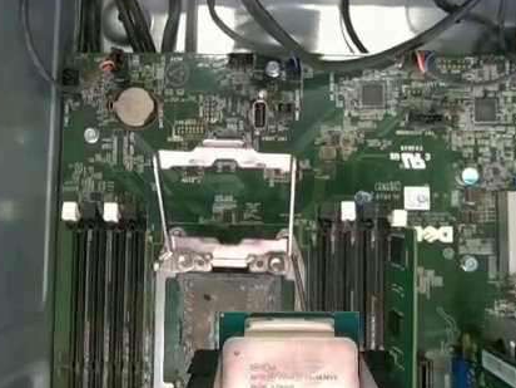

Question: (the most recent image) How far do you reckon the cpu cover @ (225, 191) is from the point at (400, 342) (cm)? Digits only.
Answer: 11.0

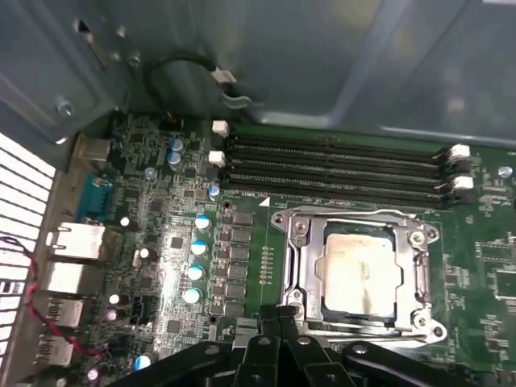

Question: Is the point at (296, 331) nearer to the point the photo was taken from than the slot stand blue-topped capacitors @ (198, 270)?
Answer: Yes.

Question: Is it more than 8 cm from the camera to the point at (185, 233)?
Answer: Yes.

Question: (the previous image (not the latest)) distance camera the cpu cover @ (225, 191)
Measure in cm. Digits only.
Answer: 25.6

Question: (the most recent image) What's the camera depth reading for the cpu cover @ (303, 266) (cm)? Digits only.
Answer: 18.1

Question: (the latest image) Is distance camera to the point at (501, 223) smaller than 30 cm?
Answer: Yes.

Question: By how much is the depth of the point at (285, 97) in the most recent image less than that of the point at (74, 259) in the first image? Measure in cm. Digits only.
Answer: 6.4

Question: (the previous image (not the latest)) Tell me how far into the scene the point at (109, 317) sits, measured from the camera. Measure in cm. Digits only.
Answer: 25.4

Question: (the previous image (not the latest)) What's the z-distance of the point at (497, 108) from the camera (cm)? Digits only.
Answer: 25.2

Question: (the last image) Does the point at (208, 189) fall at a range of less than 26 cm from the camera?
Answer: Yes.

